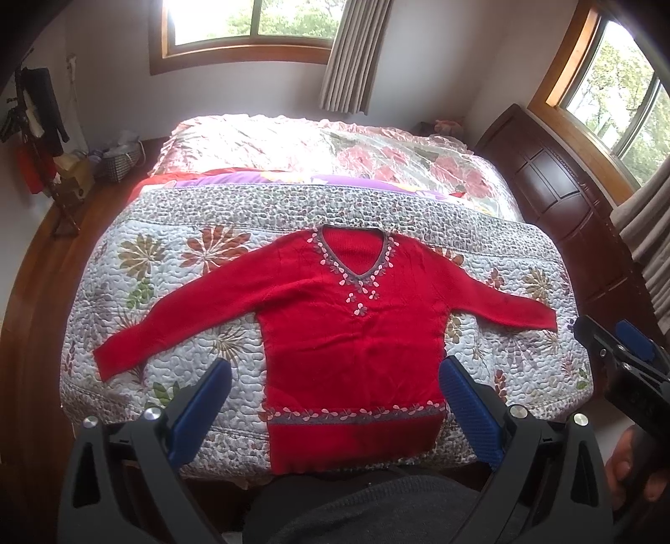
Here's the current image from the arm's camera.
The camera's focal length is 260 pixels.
How far does the point at (511, 383) lie from the point of view of this shot in centimeters? Answer in a sentence.
=> Along the camera's viewing axis, the point at (511, 383) is 55.4 centimetres out.
Tell me the distance between the camera and the flowered quilt at (168, 267). Use centimeters. Answer in a sentence.
=> The flowered quilt at (168, 267) appears at a camera distance of 52.9 centimetres.
camera to the point at (290, 92) longer than camera to the point at (124, 345)?
=> yes
If I drew a straight line from the point at (124, 345) to the flowered quilt at (168, 267), how long would it be in centimeters? Answer in a sentence.
=> The distance separating the point at (124, 345) and the flowered quilt at (168, 267) is roughly 22.0 centimetres.
Compute the depth of the point at (385, 385) in camera coordinates. Use centimeters. Answer in a sentence.
=> In camera coordinates, the point at (385, 385) has a depth of 50.1 centimetres.
The point at (353, 114) vs the point at (320, 338): how much deeper into the scene is the first in centimeters? Answer in a sentence.
=> Behind the point at (320, 338), at a greater camera distance, sits the point at (353, 114), by 121.9 centimetres.
Depth estimate for the point at (152, 376), please. Use centimeters. Answer in a sentence.
=> In this image, the depth of the point at (152, 376) is roughly 41.2 centimetres.
